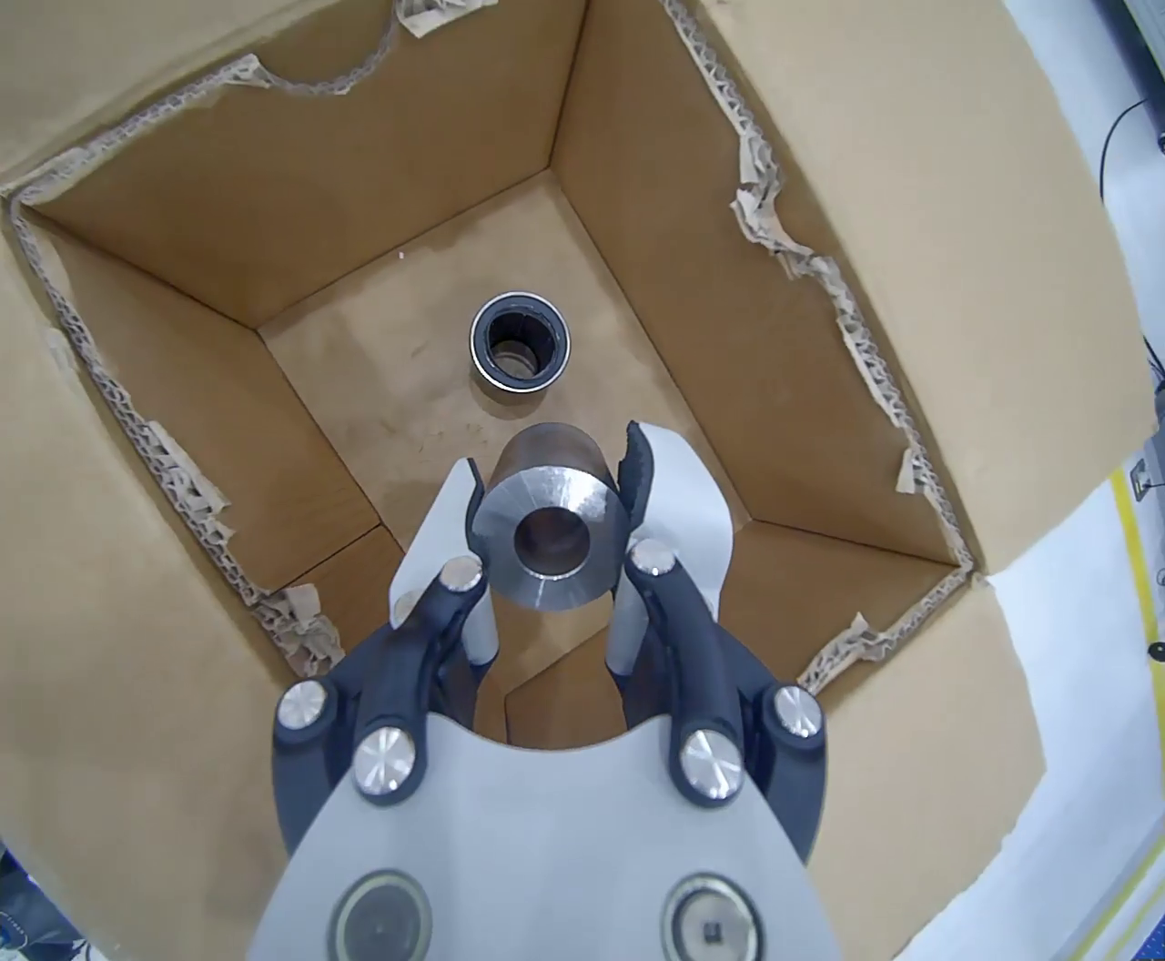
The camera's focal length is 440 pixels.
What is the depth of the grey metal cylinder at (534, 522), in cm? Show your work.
Physical size ≈ 3.2 cm
Opposite edges: (482, 540), (617, 496)
Apparent size = sqrt((617 - 482)^2 + (540 - 496)^2) = 142 px
Distance from the camera = focal length * physical size / apparent size = 440 * 3.2 / 142 = 9.9 cm
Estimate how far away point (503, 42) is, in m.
0.168
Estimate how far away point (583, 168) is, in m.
0.251
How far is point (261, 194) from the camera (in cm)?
17.3
